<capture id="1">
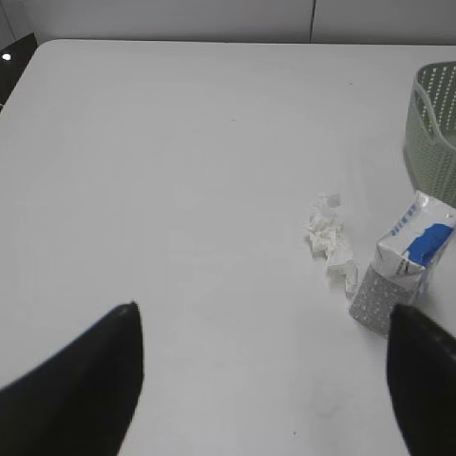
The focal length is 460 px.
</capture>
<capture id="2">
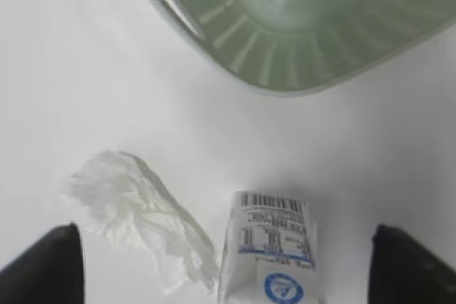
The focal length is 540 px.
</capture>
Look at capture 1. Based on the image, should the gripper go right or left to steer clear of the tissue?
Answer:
left
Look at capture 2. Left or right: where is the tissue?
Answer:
left
